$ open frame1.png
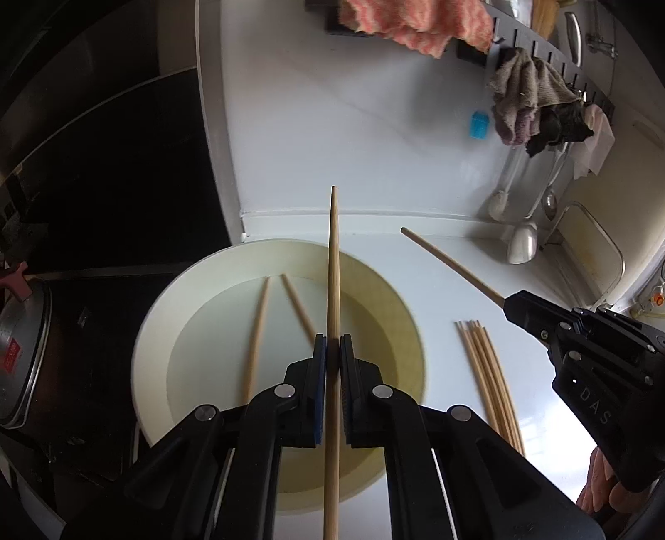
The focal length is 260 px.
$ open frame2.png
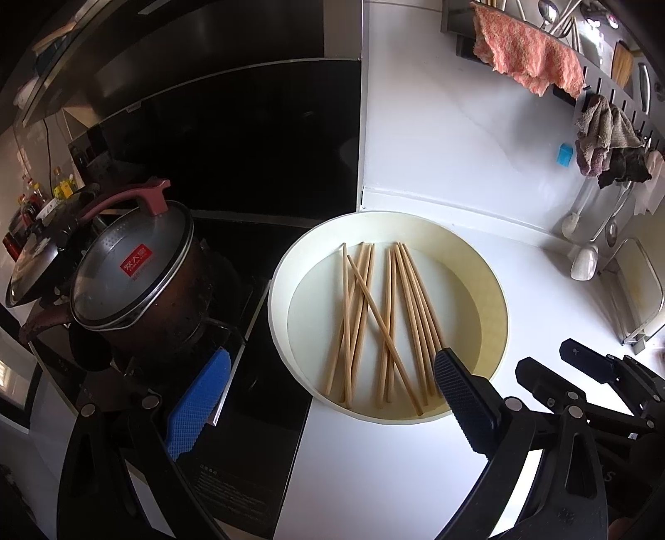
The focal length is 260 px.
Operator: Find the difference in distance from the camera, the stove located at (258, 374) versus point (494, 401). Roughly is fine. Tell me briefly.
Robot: The stove located at (258, 374) is farther by 9 inches.
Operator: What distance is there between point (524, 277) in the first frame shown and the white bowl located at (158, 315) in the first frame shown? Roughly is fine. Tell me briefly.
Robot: About 24 inches apart.
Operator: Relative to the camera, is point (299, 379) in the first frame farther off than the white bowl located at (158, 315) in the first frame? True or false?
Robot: false
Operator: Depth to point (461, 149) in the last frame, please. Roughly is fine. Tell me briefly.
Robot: Estimated at 14 inches.
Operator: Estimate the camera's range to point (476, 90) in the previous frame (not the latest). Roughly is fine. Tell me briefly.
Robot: Approximately 10 inches.
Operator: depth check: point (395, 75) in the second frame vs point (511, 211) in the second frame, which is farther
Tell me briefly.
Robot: It would be point (511, 211) in the second frame.
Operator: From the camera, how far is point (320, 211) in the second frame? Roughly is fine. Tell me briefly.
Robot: 17 inches from the camera.
